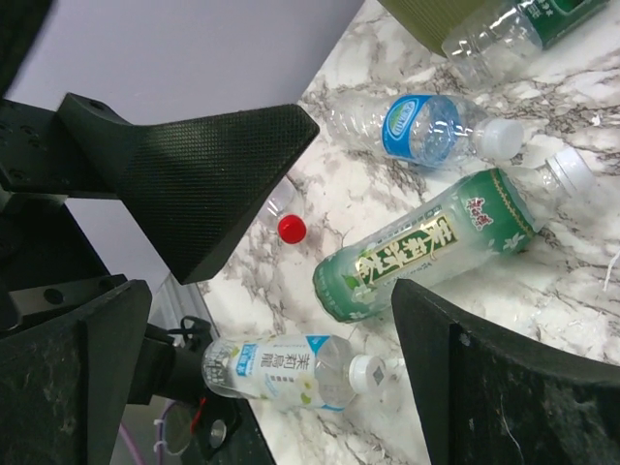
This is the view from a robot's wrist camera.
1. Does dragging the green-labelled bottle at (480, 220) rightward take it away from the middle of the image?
yes
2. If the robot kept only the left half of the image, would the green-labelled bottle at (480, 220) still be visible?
no
